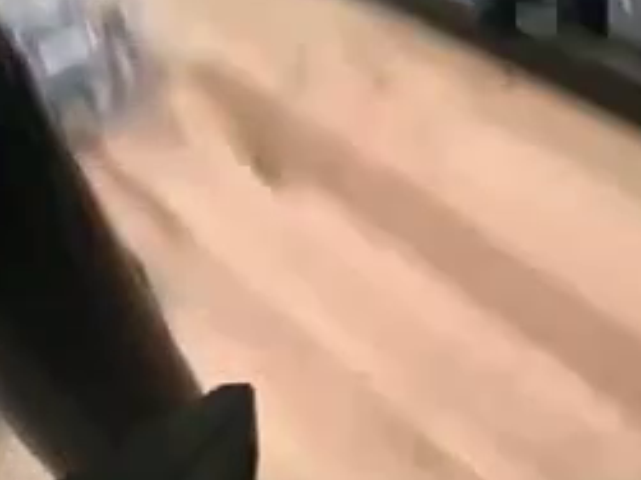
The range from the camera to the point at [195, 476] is 8 cm.
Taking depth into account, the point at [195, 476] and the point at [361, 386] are 24 cm apart.
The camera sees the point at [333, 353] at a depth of 33 cm.
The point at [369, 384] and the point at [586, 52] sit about 21 cm from each other.
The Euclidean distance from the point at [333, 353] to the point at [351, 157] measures 12 cm.
